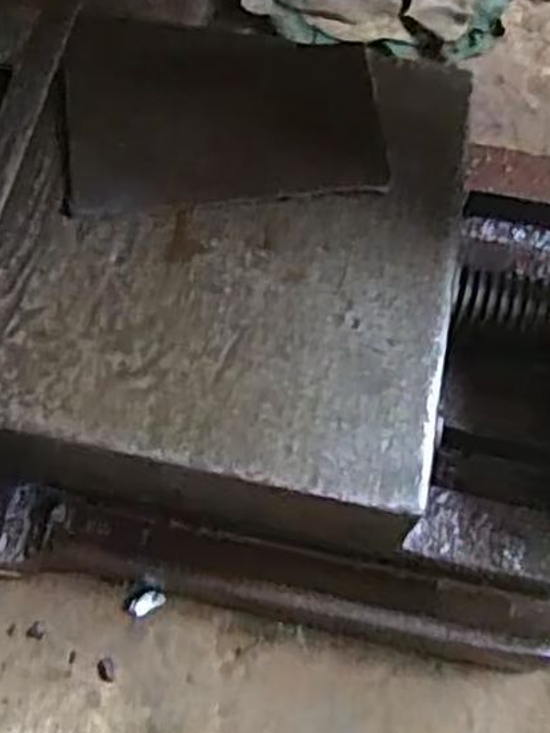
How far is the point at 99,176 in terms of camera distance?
315mm

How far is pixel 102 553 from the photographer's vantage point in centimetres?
35.3

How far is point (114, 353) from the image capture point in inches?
11.44

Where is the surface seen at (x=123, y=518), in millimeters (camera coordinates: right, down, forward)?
(-61, 59, 357)

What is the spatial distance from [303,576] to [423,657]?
0.062 metres

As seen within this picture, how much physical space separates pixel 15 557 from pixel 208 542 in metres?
0.075

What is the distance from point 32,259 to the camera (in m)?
0.303

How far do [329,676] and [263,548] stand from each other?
5.9 cm

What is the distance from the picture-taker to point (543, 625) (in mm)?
352

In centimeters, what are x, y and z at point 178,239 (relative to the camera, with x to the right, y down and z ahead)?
(-3.4, -4.4, 30.9)

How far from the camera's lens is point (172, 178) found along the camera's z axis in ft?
1.045

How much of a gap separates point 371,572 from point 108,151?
188 millimetres

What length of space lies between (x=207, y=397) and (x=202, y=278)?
4.3 cm

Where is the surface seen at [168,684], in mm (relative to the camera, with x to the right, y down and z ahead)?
(-43, 125, 366)

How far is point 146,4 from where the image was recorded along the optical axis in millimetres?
506

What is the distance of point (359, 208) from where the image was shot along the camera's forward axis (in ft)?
1.042

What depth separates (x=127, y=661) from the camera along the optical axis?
369mm
